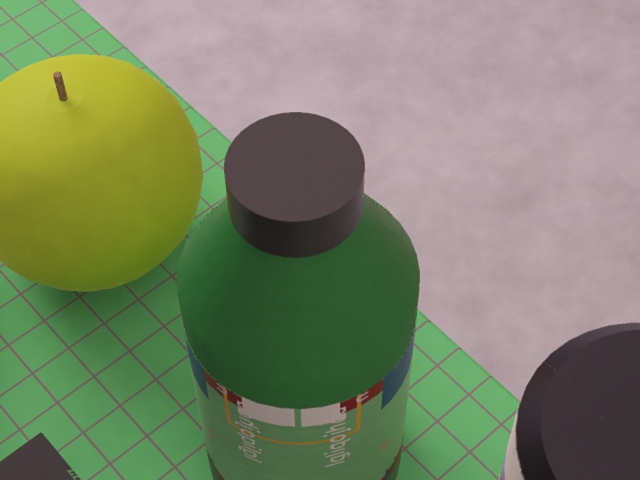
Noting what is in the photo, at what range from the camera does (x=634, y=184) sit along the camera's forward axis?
121.6cm

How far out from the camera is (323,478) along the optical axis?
31.5 centimetres

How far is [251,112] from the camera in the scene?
50.21 inches

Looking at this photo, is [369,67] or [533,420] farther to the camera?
[369,67]

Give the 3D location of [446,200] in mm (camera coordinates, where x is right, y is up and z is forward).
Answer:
(127, 40, 1205)

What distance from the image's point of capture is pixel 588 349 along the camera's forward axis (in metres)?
0.229

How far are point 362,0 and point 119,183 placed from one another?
106.2 cm

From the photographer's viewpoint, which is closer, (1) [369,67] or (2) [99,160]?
(2) [99,160]

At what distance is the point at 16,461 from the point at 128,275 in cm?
6.7

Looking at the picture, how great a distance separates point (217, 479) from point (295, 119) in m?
0.130

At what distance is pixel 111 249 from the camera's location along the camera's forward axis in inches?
14.05

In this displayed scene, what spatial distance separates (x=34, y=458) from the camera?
33.7 centimetres

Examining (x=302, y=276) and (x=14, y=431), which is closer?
(x=302, y=276)

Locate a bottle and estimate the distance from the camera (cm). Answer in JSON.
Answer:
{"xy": [299, 310], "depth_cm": 26.4}

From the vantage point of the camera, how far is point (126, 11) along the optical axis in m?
1.366

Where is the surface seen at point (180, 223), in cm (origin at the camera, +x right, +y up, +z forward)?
(-4.3, 0.5, 37.2)

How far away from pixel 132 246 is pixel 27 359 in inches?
2.24

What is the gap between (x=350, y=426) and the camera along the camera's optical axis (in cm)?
29.6
